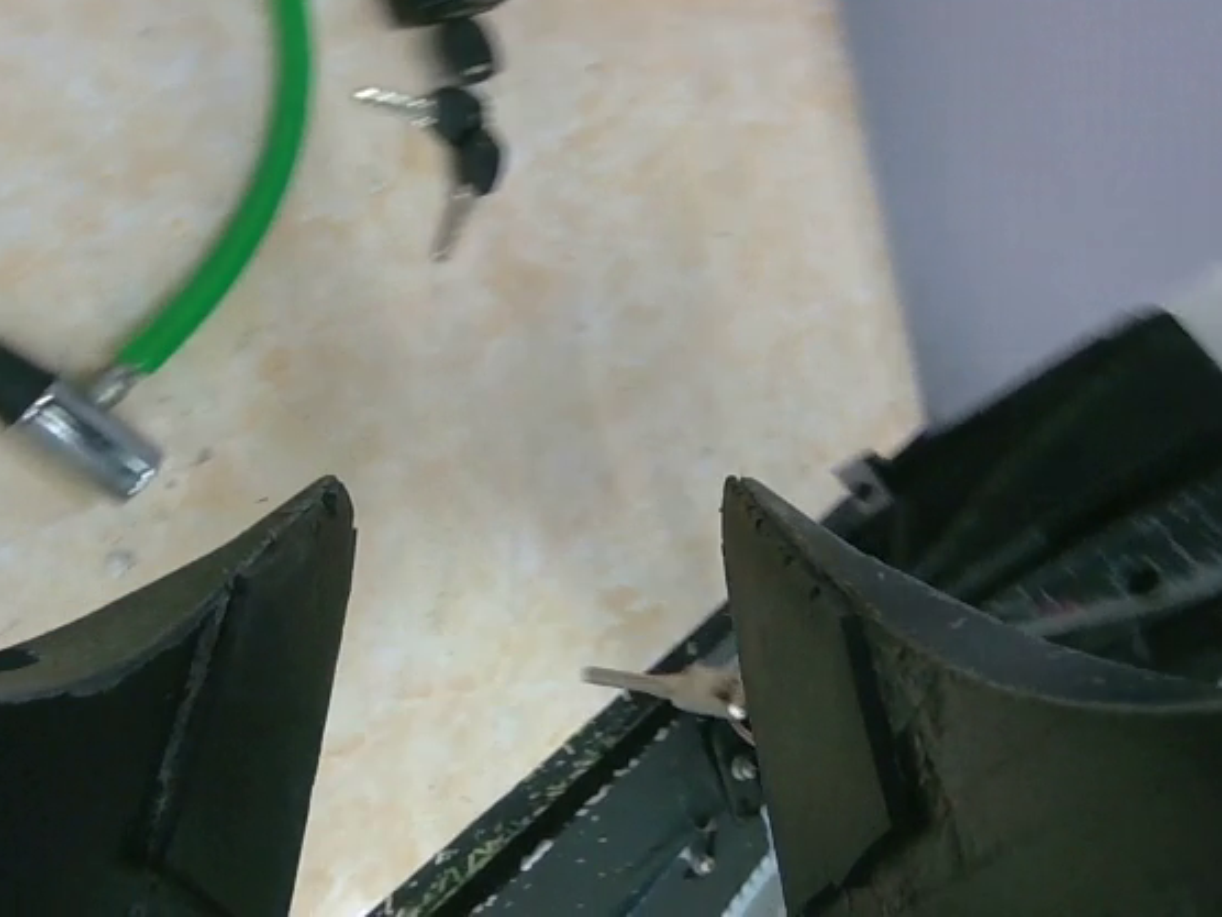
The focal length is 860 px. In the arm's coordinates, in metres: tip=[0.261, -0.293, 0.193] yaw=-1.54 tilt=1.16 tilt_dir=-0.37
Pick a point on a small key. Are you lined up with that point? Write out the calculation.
Small key: pixel (462, 38)
Where the gripper would land, going straight down: (182, 506)
Error right in the image ≈ 0.096 m
Error up in the image ≈ 0.193 m
Image right, in the arm's axes = (cos(yaw), sin(yaw)) = (cos(-1.54), sin(-1.54)) = (0.031, -1.000)
Image up, in the arm's axes = (-sin(yaw), cos(yaw)) = (1.000, 0.031)
Move = error right × image right + error up × image up = 0.096 × (0.031, -1.000) + 0.193 × (1.000, 0.031) = (0.196, -0.090) m
Target = tip + move = (0.261, -0.293) + (0.196, -0.090) = (0.457, -0.383) m
Length of the move = √(0.196² + (-0.090)²) = 0.216 m
Lined up (within 0.02 m)? 0.216 ≥ 0.02, so no
